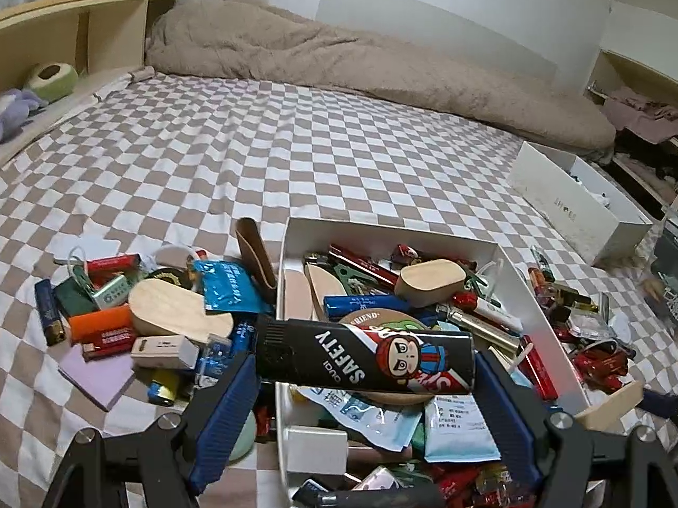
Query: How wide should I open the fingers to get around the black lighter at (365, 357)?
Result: Maybe 2.1 centimetres.
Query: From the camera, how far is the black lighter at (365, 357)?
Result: Maybe 10.2 centimetres.
